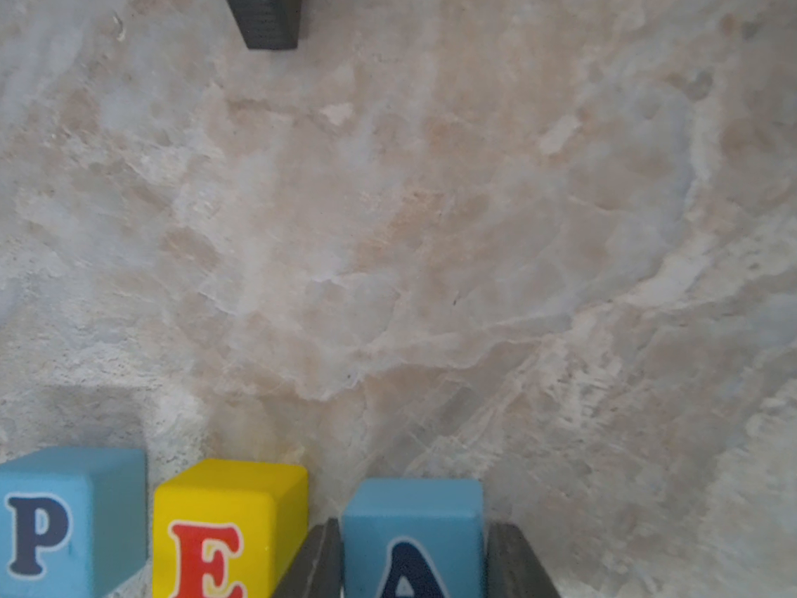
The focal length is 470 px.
the yellow block seen at (230, 512) distance to camera (mm): 104
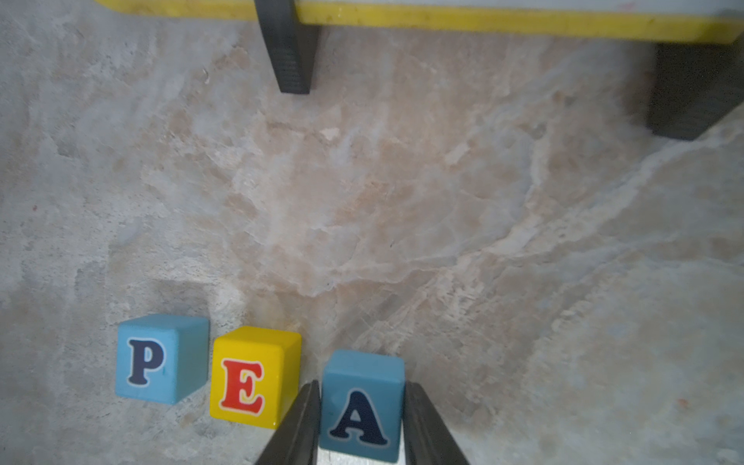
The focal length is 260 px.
the yellow block seen at (257, 354) distance to camera (mm): 101
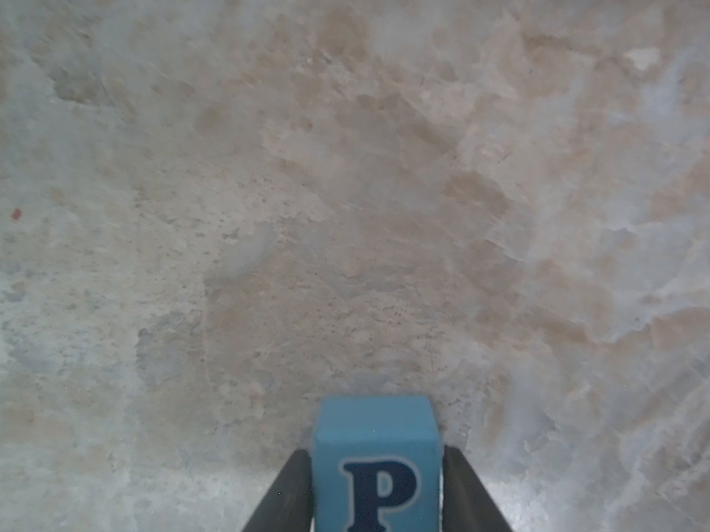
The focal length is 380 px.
the light-blue block distance to camera (mm): 82
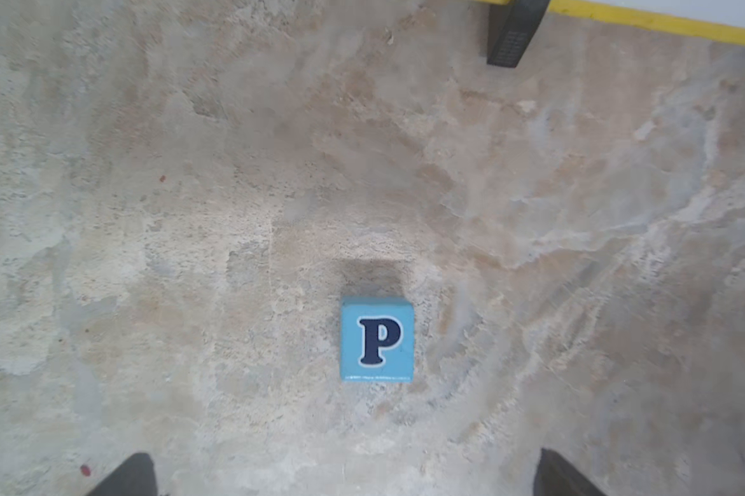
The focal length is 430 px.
the light-blue block distance to camera (mm): 161
